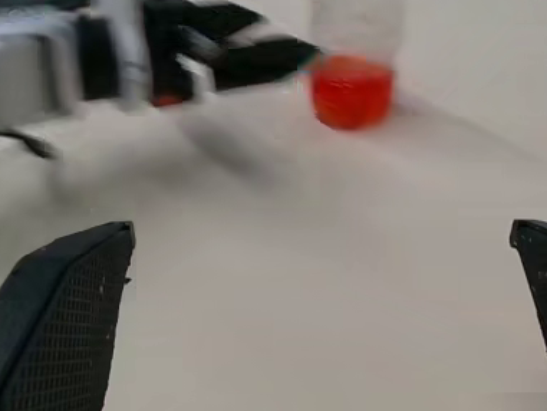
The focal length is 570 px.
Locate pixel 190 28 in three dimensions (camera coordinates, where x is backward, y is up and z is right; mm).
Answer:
(-335, 106, -50)

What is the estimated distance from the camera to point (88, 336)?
3.17 inches

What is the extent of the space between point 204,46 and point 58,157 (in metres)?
0.143

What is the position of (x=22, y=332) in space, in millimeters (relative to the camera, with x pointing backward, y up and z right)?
(-63, -14, -28)

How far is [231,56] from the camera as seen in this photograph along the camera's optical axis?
0.331 meters

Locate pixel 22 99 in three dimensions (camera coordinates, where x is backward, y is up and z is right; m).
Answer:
(-0.304, 0.058, -0.137)

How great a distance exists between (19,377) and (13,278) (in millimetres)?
16

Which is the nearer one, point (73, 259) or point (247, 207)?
point (73, 259)

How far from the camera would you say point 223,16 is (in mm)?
349

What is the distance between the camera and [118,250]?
95 mm

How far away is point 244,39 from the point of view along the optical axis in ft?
1.124

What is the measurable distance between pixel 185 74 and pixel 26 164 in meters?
0.135

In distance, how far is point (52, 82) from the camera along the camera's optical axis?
30.8 cm

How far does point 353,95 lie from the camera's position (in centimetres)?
40.8

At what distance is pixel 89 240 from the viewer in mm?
85

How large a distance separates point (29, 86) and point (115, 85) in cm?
4.7

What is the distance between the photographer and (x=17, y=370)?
0.060m

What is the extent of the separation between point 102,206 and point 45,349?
30.2 centimetres

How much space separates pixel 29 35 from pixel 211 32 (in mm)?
104
